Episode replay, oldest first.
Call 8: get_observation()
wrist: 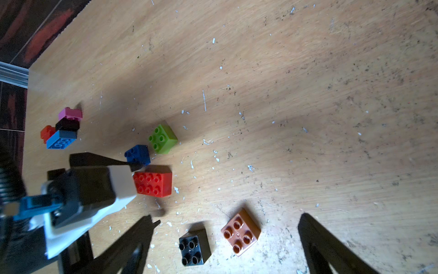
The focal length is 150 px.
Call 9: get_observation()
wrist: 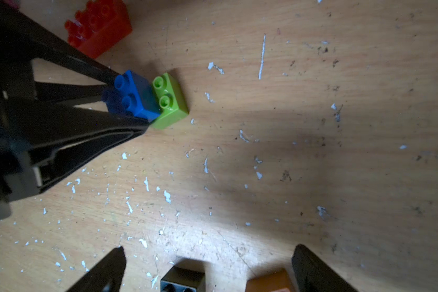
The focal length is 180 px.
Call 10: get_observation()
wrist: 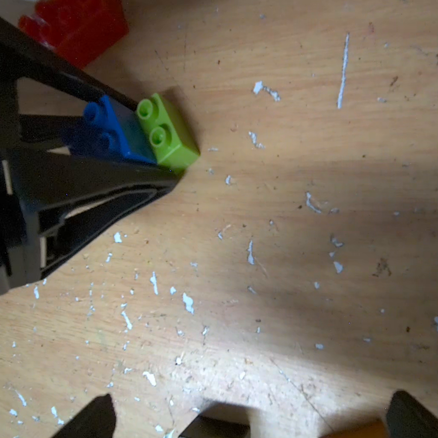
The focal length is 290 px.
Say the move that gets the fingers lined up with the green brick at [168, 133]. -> It needs 38 millimetres to the left and 70 millimetres up.
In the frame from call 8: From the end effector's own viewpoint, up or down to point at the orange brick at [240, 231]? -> Move the hand down.
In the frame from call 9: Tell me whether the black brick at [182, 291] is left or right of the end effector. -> Should be left.
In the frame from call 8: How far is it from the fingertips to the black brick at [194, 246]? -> Looks like 124 millimetres.
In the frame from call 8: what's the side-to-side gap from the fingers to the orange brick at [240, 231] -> Best guess: 21 millimetres to the right.
